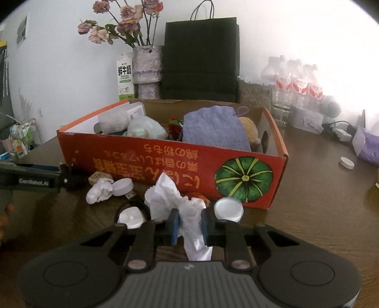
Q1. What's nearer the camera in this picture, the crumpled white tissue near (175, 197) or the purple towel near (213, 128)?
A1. The crumpled white tissue

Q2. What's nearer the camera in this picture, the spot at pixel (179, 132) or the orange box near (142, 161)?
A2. The orange box near (142, 161)

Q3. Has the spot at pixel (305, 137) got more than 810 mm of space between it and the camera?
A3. No

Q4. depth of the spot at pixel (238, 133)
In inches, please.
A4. 10.1 in

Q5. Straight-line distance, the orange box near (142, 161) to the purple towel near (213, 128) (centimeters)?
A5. 12.4 cm

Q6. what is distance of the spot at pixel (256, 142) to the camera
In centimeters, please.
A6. 29.0 cm

